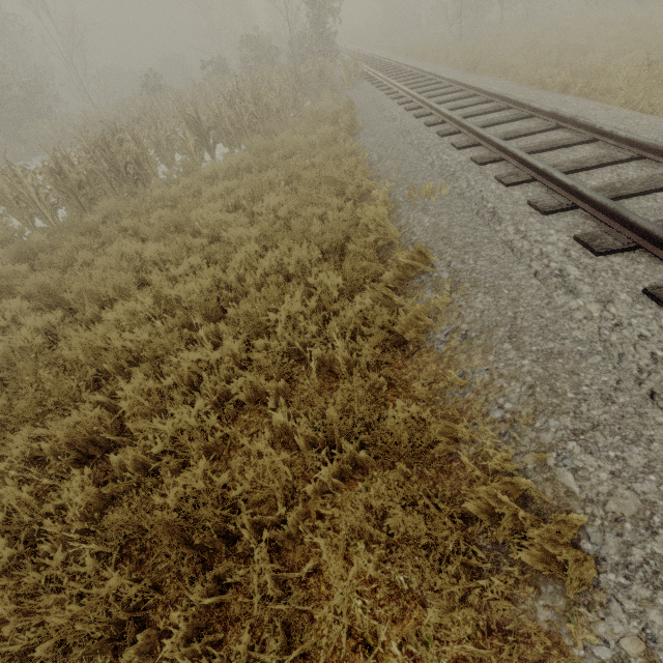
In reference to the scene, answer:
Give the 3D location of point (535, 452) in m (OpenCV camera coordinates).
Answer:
(1.49, 0.88, 2.42)

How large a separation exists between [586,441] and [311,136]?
1092cm

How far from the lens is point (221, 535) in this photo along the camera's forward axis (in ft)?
8.79

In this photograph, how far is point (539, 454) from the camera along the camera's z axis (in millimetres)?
2236

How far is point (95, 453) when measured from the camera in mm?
3535

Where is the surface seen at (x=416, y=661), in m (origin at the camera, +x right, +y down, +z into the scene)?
(0.53, 2.04, 2.05)

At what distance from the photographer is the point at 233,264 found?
5.22m

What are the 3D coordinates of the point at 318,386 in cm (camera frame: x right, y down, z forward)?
(-14, 62, 371)

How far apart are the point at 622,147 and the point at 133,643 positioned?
823 cm

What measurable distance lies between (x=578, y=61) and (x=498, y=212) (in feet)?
38.2

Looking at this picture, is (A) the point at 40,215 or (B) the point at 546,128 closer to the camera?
(B) the point at 546,128

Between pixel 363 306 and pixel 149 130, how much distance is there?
11.9 m

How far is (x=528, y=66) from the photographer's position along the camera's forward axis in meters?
11.5

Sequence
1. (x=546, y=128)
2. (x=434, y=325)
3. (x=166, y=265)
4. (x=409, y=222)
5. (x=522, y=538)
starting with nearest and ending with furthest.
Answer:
(x=522, y=538) < (x=434, y=325) < (x=409, y=222) < (x=166, y=265) < (x=546, y=128)

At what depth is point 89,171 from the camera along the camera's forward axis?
9227 mm

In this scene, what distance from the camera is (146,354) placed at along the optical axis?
4.29m

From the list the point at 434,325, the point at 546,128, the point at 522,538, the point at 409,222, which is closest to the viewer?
the point at 522,538

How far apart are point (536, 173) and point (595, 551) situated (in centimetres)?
498

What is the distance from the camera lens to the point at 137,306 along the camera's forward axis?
4.52 m

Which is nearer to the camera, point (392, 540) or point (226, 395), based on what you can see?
point (392, 540)

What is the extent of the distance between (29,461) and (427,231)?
5.71m

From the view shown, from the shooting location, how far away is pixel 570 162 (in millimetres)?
5117
